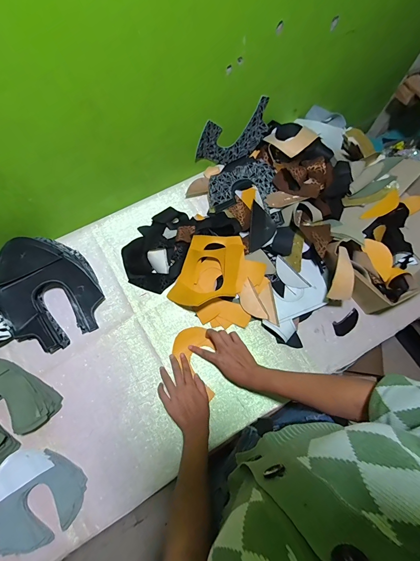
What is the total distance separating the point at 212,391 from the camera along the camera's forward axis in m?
0.633

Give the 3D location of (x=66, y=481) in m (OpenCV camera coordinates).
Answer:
(-0.275, 0.385, 0.564)

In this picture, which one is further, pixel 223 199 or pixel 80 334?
pixel 223 199

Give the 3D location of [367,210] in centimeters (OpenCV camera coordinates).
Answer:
(36.3, -16.2, 68.0)

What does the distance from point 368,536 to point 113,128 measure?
65.5 centimetres

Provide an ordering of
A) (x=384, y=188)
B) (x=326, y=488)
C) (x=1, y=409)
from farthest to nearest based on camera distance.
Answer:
(x=384, y=188)
(x=1, y=409)
(x=326, y=488)

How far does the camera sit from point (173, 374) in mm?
636

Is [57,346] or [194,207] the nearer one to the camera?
[57,346]

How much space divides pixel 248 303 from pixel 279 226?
208 millimetres

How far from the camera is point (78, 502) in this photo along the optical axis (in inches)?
21.99

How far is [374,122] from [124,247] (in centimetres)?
98.4

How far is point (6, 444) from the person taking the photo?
57.2 centimetres

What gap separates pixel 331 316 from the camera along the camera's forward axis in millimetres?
701

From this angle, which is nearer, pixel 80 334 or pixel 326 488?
pixel 326 488

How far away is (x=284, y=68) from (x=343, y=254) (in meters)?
0.461

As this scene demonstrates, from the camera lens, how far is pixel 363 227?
0.658 meters

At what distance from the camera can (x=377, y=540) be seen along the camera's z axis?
198 millimetres

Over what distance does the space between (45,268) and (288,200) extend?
1.906ft

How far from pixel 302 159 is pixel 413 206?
333 millimetres

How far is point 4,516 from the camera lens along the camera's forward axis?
528 millimetres

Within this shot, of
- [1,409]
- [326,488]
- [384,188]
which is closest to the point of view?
[326,488]

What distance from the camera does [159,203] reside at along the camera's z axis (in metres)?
0.771

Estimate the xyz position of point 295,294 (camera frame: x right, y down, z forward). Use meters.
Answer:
(0.199, 0.033, 0.685)
